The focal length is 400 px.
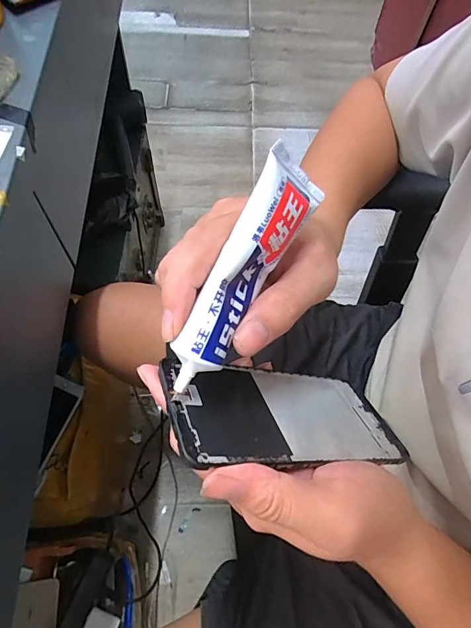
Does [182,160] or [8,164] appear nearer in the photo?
[8,164]

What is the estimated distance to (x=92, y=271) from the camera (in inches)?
29.31

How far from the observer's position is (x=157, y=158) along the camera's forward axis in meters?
1.304

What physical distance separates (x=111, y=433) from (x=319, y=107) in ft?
4.153

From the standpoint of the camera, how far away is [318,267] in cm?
22.2

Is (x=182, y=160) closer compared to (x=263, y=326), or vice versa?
(x=263, y=326)

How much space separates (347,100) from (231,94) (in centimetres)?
122.5

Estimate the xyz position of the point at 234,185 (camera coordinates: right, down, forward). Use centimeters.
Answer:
(-0.3, -40.6, 124.9)

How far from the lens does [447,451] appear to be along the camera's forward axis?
0.330m

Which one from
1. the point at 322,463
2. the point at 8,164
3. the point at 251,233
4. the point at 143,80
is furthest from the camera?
the point at 143,80

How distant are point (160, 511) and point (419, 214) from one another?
0.753 meters

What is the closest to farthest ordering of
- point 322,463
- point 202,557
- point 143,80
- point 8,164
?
point 322,463, point 8,164, point 202,557, point 143,80

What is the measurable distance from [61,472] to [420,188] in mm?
637

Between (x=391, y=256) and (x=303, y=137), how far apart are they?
93.3 cm

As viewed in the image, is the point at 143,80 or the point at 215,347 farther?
the point at 143,80

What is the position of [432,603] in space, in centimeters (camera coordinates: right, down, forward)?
(11.2, 16.5, 22.6)

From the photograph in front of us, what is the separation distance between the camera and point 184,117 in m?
1.405

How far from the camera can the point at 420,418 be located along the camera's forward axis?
354 mm

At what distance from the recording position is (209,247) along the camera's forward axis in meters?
0.195

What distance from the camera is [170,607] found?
76.7 cm

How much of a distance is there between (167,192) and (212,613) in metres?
1.103

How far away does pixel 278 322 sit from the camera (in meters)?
0.204

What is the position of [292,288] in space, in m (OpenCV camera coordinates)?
(0.030, -0.013, 0.209)
